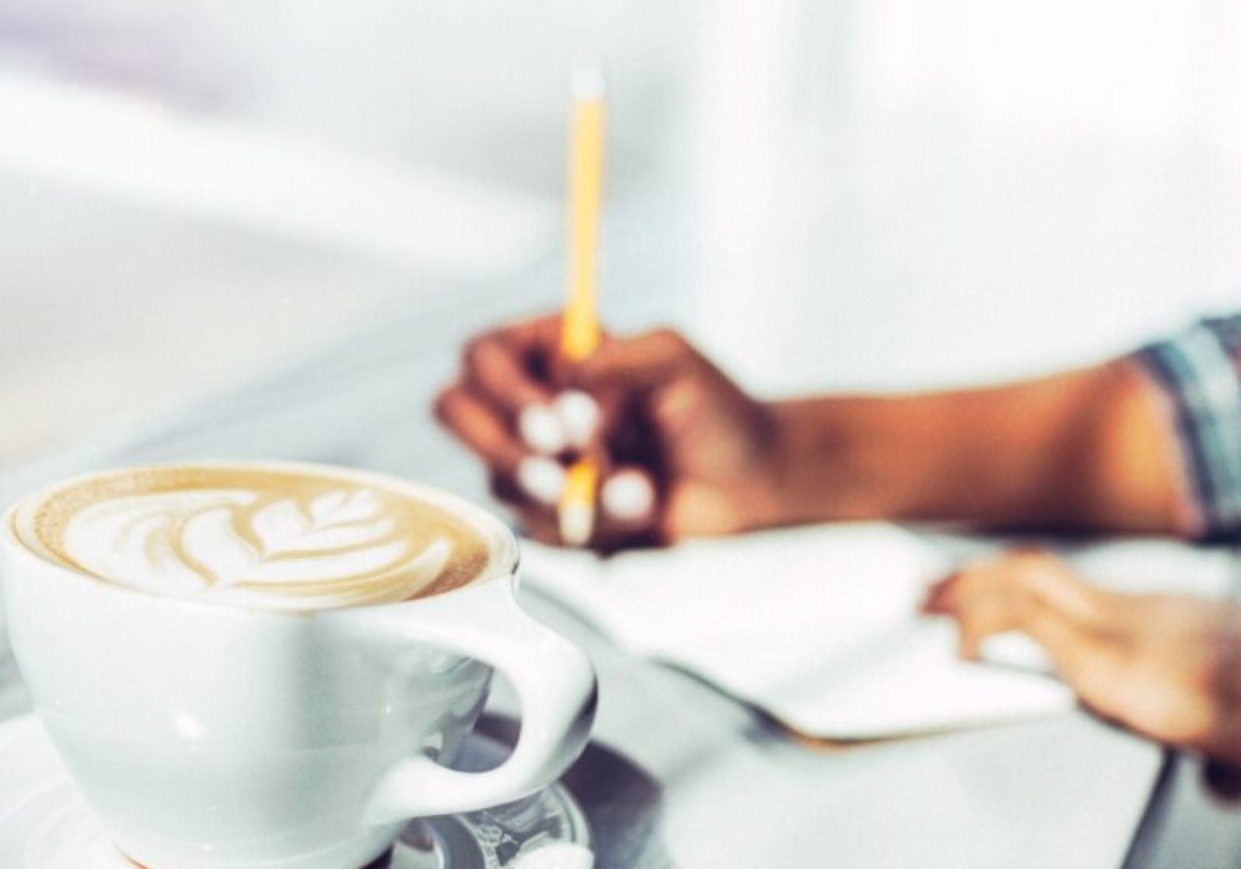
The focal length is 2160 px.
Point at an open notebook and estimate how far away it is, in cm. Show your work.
Pixel: (802, 626)
Edge pixels: (523, 560), (1072, 700)
Apparent span = sqrt((1072 - 523)^2 + (700 - 560)^2) = 567 px
Real span ≈ 16.8 cm
Distance from the camera = focal length * real span / apparent span = 2160 * 16.8 / 567 = 64.0 cm
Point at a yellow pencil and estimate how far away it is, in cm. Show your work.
Pixel: (580, 280)
Edge pixels: (576, 545), (590, 65)
Apparent span = sqrt((590 - 576)^2 + (545 - 65)^2) = 480 px
Real span ≈ 15.9 cm
Distance from the camera = focal length * real span / apparent span = 2160 * 15.9 / 480 = 71.5 cm
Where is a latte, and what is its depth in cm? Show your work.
Pixel: (262, 534)
Edge pixels: (20, 520), (500, 548)
Apparent span = sqrt((500 - 20)^2 + (548 - 520)^2) = 481 px
Real span ≈ 11.1 cm
Distance from the camera = focal length * real span / apparent span = 2160 * 11.1 / 481 = 49.8 cm
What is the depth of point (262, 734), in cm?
46.6
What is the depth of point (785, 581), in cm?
67.4
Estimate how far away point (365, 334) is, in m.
0.88
